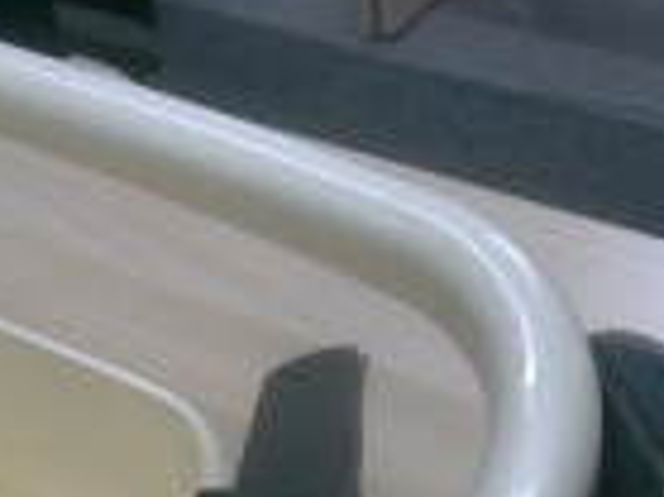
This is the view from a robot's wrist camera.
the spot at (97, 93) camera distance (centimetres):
12.3
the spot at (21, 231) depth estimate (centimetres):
46.9
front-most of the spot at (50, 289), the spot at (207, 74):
spot at (50, 289)
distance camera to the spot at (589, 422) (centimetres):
8.7
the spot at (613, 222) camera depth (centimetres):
145.6
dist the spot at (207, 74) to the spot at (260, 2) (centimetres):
25.1
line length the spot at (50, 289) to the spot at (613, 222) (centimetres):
114.2
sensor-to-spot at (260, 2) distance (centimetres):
199.9
